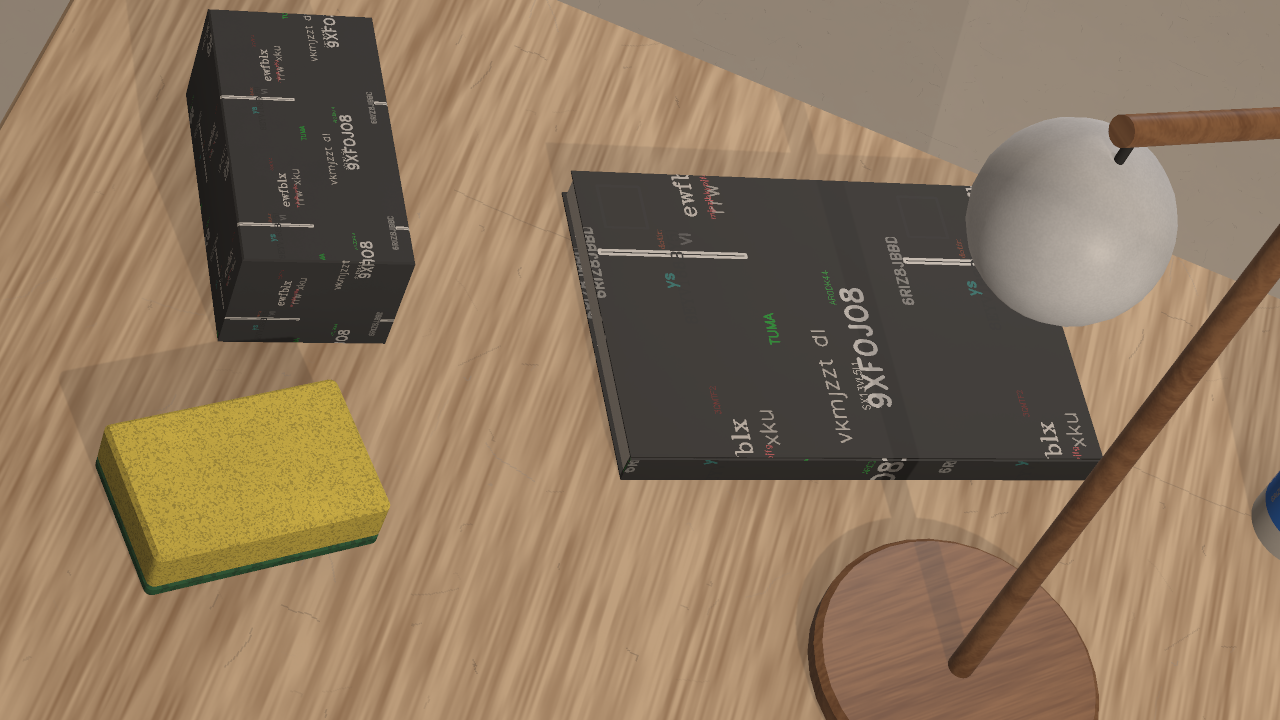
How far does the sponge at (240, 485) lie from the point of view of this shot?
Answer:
1.20 m or so.
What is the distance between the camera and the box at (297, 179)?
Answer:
It's roughly 1.26 m from the lens.
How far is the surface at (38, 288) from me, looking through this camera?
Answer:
It's roughly 1.26 m from the lens.
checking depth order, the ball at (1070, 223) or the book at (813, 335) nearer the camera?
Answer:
The ball sits closer.
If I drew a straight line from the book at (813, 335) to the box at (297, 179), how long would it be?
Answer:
I'd say 0.25 m.
